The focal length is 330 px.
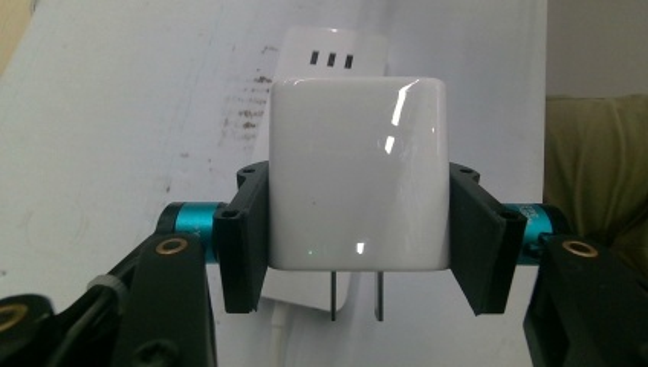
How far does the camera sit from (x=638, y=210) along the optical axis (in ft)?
1.162

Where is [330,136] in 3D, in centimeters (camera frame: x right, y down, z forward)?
(0.2, -1.2, 8.5)

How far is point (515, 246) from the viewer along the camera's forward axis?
66 millimetres

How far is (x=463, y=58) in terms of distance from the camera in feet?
0.939

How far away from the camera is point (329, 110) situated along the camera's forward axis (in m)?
0.086

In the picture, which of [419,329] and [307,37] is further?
[307,37]

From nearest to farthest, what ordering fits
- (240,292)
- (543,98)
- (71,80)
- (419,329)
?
(240,292), (419,329), (543,98), (71,80)

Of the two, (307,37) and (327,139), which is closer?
(327,139)

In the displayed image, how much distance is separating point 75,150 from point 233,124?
0.480 ft

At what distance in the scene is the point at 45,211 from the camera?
11.11 inches

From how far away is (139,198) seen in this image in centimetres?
27.7

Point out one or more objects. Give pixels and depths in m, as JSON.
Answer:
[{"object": "white cube-shaped plug adapter", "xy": [359, 172], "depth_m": 0.083}]

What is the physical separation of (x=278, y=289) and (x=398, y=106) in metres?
0.168

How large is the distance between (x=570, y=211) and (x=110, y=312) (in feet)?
1.492

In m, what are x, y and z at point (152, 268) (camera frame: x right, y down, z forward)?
(-0.032, 0.016, 0.062)

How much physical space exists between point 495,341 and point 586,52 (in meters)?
1.138

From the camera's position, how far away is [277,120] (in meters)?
0.088

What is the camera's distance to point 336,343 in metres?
0.233
